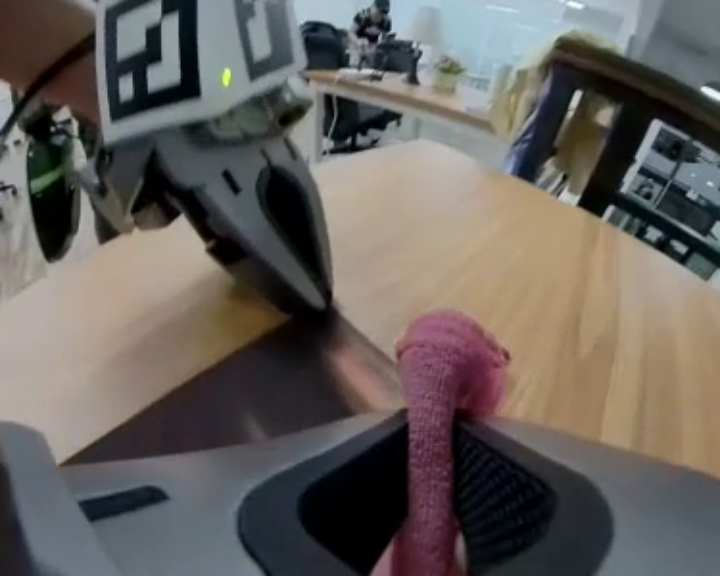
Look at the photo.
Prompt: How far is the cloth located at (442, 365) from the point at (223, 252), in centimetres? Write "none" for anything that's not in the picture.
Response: About 12.4 cm

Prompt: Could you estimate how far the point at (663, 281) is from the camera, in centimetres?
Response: About 24.4 cm

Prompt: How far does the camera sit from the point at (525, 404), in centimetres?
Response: About 15.4 cm

